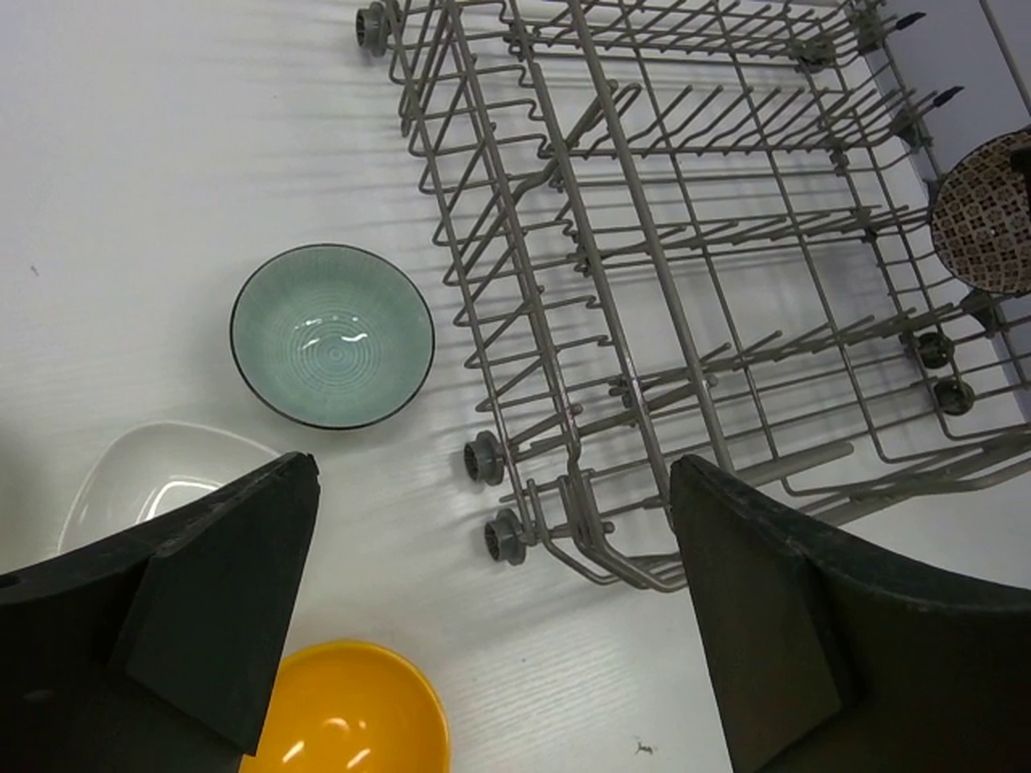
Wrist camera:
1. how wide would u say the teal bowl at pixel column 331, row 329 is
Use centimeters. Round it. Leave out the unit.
11
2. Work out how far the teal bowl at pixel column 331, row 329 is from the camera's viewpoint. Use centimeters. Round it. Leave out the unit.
39
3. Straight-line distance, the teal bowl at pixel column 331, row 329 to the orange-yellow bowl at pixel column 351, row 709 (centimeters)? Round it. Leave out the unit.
22
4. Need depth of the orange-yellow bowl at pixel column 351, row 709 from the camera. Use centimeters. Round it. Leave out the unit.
33
